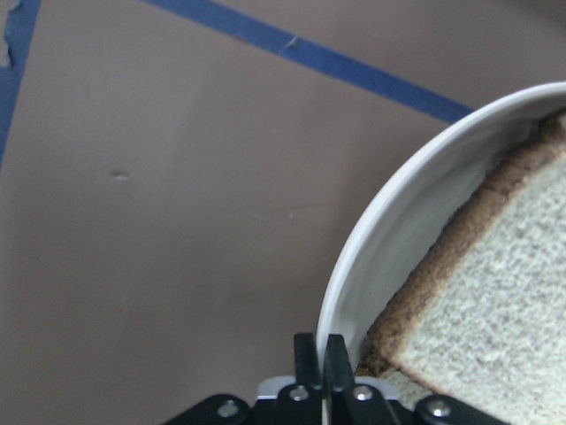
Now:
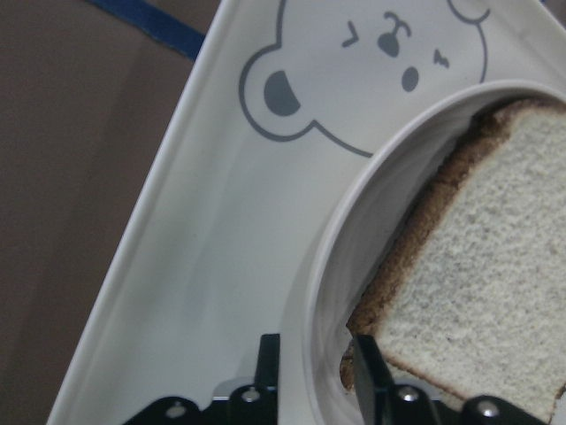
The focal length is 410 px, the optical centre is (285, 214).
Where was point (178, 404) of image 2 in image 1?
on the gripper
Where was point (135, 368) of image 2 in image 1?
out of view
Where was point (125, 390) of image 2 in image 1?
out of view
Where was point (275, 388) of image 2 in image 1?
on the gripper
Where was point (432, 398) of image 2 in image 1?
on the gripper
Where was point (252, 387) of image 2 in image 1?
on the gripper
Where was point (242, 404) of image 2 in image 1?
on the gripper
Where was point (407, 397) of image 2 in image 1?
on the gripper
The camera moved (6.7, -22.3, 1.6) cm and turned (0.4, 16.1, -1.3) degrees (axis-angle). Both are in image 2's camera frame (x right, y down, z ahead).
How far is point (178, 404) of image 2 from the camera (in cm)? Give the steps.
In image 1: it moves with the camera, so can't triangulate
Estimated depth ≈ 10.5 cm
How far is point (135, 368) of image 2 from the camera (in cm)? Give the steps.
In image 1: out of view, so can't triangulate
Estimated depth ≈ 15.6 cm
